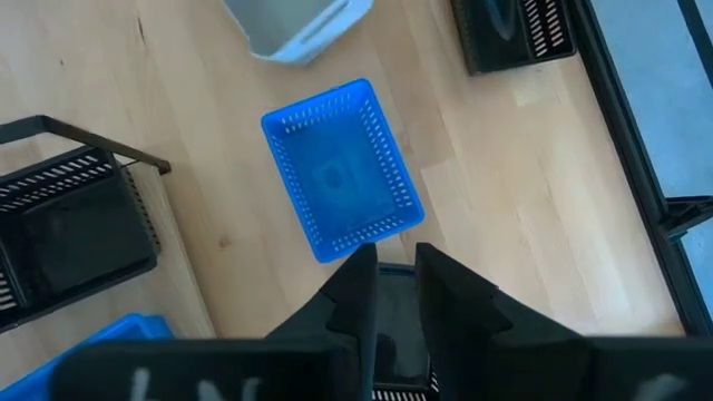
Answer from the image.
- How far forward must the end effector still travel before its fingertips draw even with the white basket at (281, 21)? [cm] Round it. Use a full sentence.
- Along the gripper's pointing direction, the white basket at (281, 21) lies ahead of the fingertips by 35 cm.
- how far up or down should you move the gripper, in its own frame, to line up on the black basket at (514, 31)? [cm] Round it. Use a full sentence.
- The up/down offset of the black basket at (514, 31) from the tool axis, in the gripper's frame, is 9 cm up.
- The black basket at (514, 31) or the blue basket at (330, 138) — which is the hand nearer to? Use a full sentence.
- Measured against the black basket at (514, 31) and the blue basket at (330, 138), the gripper tips sit closer to the blue basket.
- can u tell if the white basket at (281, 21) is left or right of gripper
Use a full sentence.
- Horizontally, the white basket at (281, 21) is offset from the gripper to the left.
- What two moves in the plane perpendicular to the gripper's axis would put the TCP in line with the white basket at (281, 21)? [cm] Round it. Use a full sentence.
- The in-plane displacement from the gripper axis to the white basket at (281, 21) amounts to 10 cm left and 10 cm up.
